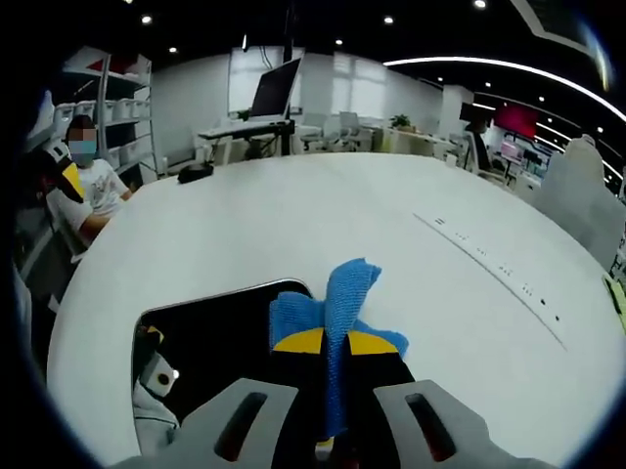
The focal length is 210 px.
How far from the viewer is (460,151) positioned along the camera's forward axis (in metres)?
3.10

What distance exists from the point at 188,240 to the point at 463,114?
4.08 metres

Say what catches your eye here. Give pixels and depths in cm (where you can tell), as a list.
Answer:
- rectangular mirror (214, 337)
- seated person (88, 181)
- blue cleaning cloth (337, 293): 11.9 cm

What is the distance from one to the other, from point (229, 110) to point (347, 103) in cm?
267.8

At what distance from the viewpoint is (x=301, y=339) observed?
91 millimetres

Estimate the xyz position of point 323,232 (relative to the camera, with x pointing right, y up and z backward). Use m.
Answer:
(-0.003, 0.009, -0.242)

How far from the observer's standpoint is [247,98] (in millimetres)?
3448

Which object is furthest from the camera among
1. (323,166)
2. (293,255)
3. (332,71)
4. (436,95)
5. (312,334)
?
(436,95)

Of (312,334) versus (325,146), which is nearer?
(312,334)

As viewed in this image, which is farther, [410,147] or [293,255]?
[410,147]

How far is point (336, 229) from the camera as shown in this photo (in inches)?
9.78

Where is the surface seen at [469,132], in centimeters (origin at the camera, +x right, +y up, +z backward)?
(130.7, 98.0, -135.2)

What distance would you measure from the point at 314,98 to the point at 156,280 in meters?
4.82

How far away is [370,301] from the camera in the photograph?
0.16 meters

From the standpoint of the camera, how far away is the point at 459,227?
27.0 centimetres

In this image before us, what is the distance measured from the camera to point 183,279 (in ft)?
0.54

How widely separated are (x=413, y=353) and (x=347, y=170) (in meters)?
0.44

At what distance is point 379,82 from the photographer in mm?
3931
